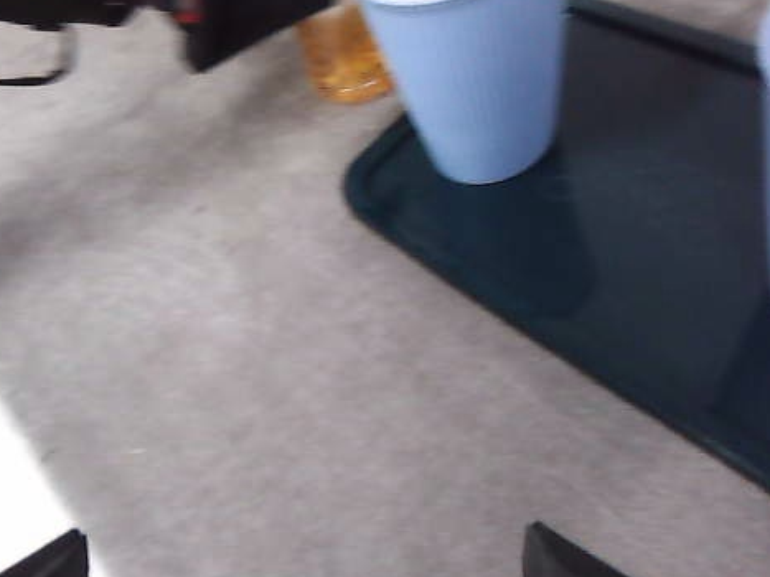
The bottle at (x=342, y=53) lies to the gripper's right.
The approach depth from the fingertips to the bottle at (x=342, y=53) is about 0.34 metres.
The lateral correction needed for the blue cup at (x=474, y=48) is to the right.
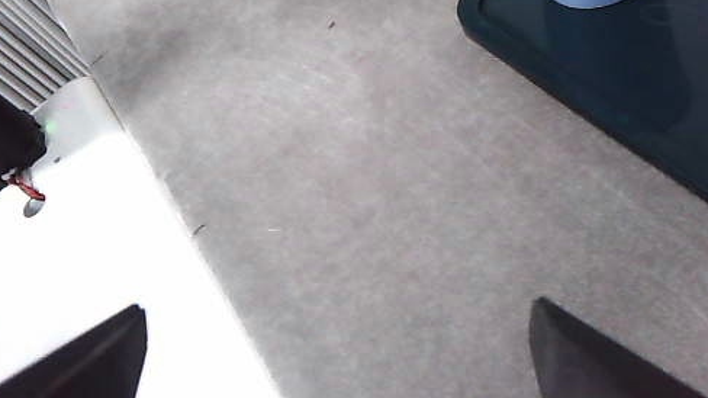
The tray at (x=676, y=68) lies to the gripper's right.
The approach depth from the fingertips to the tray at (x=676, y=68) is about 0.19 metres.
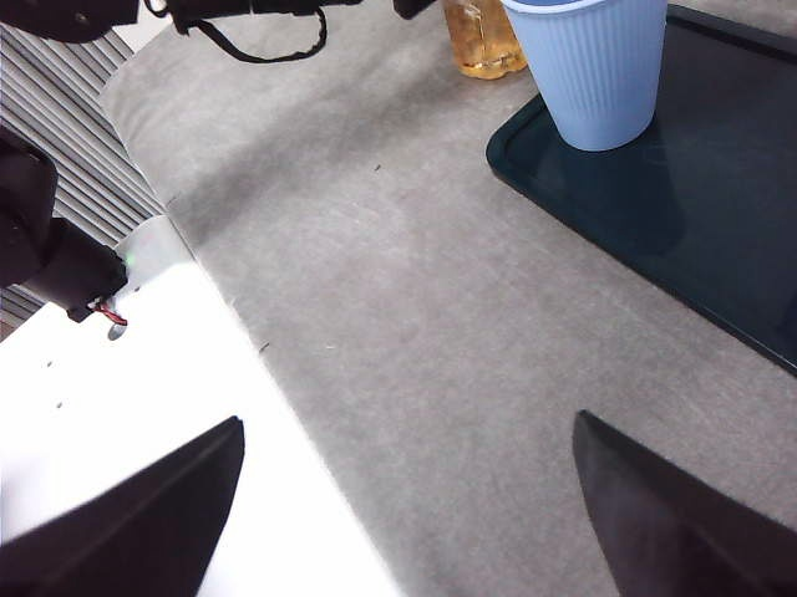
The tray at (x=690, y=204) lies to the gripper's right.
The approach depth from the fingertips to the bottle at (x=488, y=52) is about 0.34 metres.
